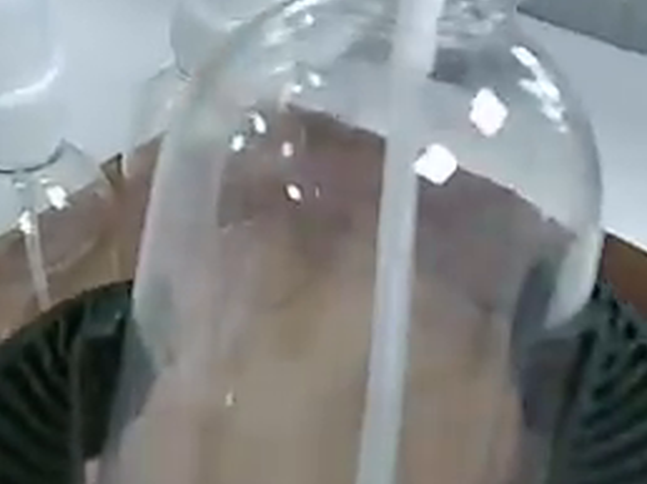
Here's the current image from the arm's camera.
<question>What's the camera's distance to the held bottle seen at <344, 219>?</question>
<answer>0.100 meters</answer>
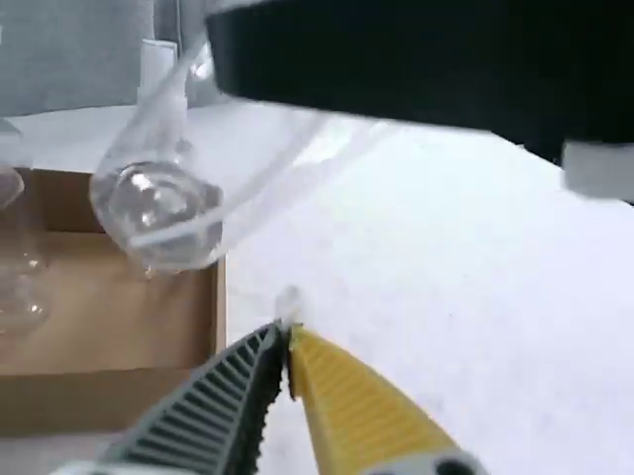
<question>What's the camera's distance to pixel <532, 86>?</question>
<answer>0.053 meters</answer>
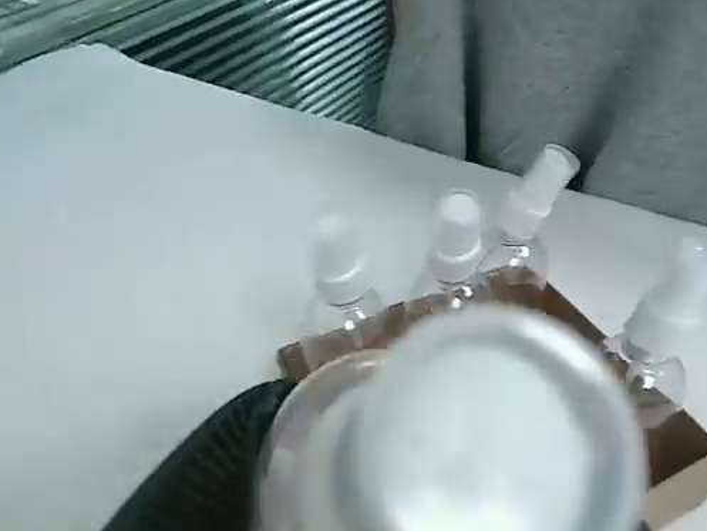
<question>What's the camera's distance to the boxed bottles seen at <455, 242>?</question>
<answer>0.271 meters</answer>
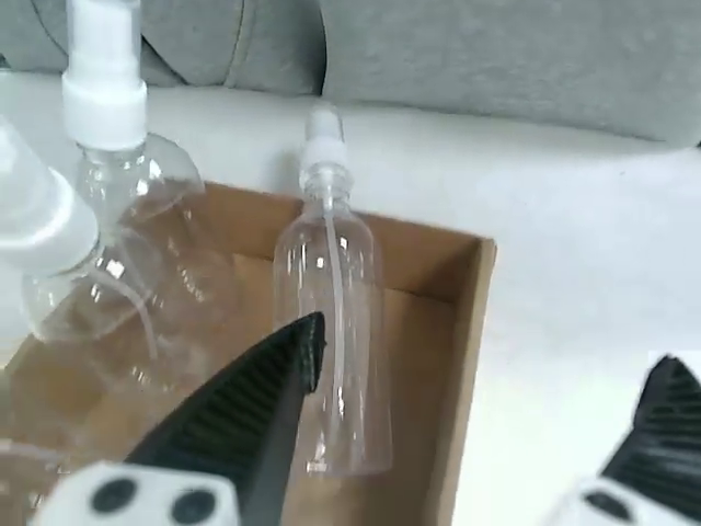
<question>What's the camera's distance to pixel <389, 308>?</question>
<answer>0.242 meters</answer>
